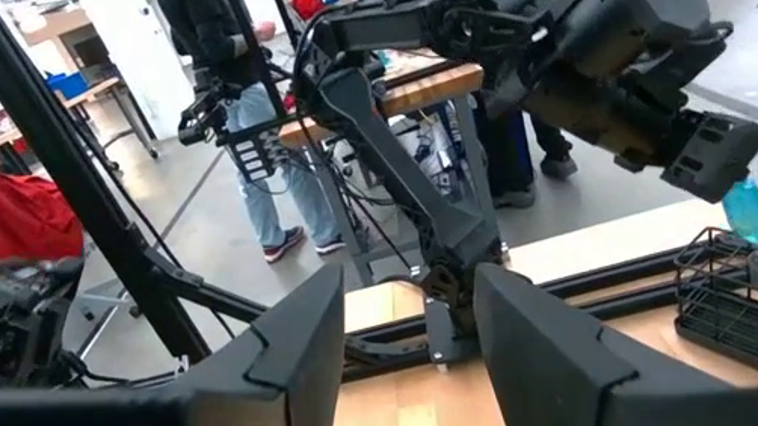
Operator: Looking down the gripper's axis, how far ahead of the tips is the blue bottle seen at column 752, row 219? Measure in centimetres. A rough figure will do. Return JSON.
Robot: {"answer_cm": 26}
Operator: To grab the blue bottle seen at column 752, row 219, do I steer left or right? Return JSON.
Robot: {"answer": "right"}
